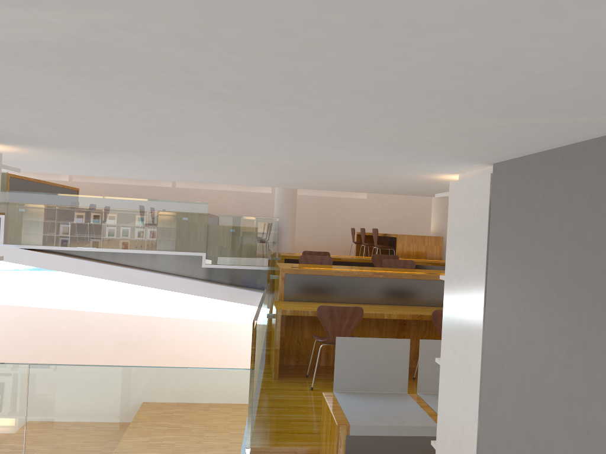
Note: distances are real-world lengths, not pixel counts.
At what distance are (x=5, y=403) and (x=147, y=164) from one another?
167 centimetres

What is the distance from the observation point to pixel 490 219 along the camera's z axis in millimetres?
1691

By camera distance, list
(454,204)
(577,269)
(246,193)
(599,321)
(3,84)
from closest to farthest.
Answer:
(3,84) → (599,321) → (577,269) → (454,204) → (246,193)

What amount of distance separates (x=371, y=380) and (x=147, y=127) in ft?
7.61

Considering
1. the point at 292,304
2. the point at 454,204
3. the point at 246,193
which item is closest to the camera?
the point at 454,204

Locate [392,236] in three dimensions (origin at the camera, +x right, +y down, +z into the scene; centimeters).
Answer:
(148, 15, 868)

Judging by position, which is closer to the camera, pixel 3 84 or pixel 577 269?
pixel 3 84

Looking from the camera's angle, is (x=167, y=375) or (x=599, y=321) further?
(x=167, y=375)

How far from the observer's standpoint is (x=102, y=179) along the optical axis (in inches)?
459

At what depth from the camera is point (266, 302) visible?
4.34 m

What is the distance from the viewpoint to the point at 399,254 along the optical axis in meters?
8.40

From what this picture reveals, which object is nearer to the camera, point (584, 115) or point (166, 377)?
point (584, 115)

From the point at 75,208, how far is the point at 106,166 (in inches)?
226

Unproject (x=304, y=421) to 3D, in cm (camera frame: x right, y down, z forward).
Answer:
(1, 132, 357)

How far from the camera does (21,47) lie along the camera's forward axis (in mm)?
753

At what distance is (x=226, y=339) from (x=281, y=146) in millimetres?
10676

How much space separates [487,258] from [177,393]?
199cm

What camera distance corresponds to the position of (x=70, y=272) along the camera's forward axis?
24.9ft

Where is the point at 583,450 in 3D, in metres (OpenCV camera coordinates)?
(0.62, 0.50, 1.17)

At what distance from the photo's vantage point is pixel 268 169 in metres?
2.21

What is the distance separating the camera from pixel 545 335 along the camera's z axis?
133cm

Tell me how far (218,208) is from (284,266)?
6.66 m

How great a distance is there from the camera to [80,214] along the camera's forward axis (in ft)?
25.1
